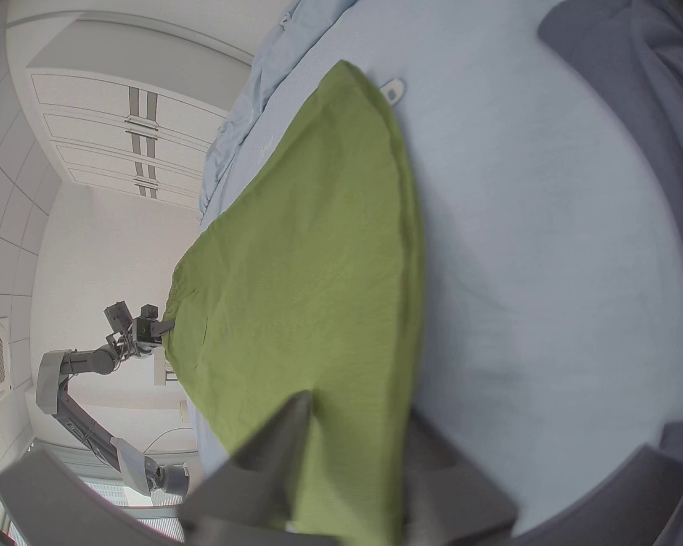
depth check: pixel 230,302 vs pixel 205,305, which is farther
pixel 205,305
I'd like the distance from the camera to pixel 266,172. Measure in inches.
around 6.6 in
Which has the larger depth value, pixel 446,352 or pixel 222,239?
pixel 222,239
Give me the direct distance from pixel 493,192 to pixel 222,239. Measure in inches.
around 9.5 in
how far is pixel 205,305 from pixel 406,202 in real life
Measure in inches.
around 10.3 in
